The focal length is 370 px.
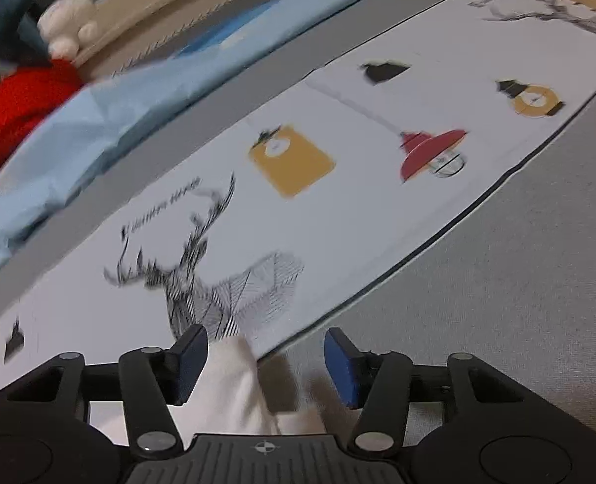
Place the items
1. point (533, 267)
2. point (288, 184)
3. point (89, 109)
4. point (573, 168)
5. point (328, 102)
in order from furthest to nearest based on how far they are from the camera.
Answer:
point (89, 109), point (328, 102), point (288, 184), point (573, 168), point (533, 267)

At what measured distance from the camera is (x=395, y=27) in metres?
0.476

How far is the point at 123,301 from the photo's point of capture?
1.133ft

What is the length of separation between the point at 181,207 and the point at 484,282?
0.318 meters

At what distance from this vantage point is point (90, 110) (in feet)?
1.769

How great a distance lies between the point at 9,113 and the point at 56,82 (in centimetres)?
15.7

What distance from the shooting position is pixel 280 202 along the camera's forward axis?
13.33 inches

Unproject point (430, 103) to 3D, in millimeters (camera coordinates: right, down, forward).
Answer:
(137, -140, 342)

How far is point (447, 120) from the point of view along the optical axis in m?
0.319

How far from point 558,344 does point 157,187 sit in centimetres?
45.5

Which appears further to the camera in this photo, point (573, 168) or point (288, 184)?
point (288, 184)

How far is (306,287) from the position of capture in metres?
0.272

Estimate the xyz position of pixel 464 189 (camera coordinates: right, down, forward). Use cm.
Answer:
(13.1, -4.1, 26.7)

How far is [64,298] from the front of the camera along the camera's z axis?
397 millimetres

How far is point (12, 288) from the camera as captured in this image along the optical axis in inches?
19.18

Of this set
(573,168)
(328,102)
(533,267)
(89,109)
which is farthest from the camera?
(89,109)

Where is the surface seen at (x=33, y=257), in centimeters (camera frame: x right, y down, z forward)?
(-44.6, 2.4, 51.2)

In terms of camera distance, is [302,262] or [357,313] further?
[302,262]

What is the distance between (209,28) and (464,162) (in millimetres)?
861

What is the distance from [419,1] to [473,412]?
65.4cm

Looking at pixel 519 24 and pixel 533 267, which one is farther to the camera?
pixel 519 24

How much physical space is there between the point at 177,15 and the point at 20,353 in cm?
106.5

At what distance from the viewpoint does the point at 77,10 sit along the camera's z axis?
0.869 meters
